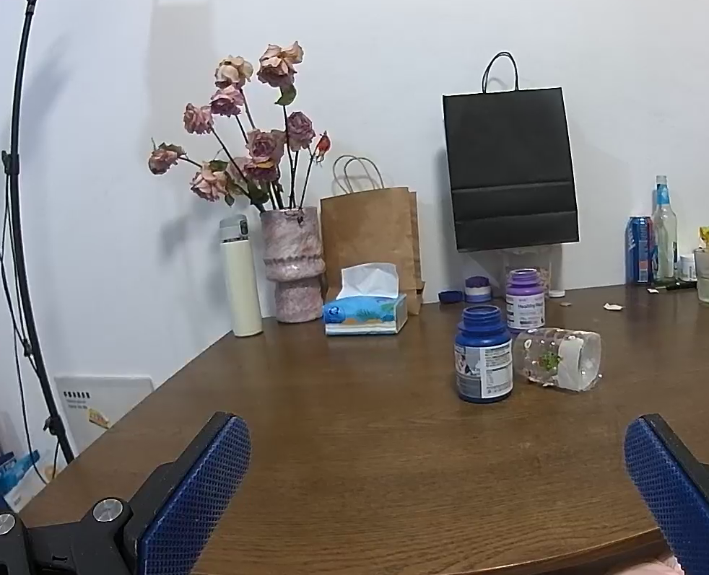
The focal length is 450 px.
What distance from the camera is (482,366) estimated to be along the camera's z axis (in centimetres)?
44.6

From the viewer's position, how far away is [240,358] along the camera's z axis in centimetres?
73.6

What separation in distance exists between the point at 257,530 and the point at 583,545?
23.1 cm

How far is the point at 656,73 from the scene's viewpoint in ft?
2.725

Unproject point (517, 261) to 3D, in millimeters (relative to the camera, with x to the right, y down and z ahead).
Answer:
(355, -58, 929)

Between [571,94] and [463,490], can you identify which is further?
[571,94]

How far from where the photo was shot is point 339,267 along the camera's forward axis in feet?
3.134

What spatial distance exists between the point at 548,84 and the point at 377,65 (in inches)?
15.64

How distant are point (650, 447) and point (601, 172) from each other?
100.8cm

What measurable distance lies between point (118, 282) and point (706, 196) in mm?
1570

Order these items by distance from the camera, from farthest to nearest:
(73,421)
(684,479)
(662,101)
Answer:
(73,421) > (662,101) > (684,479)

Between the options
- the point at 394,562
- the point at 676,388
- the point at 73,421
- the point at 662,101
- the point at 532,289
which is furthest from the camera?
the point at 73,421

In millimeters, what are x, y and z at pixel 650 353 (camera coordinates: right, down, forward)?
(395, 92, 500)

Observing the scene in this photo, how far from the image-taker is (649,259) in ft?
2.883

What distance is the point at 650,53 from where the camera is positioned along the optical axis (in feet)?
2.698

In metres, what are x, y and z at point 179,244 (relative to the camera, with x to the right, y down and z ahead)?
(-0.439, -0.105, 1.046)

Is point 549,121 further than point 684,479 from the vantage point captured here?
Yes

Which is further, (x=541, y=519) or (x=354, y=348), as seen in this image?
(x=354, y=348)

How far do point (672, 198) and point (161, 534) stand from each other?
1.185 metres

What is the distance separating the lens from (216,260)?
1.042m

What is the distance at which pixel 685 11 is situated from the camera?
0.778 meters

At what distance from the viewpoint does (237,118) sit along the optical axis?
0.950 meters

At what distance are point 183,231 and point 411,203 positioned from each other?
1.838ft
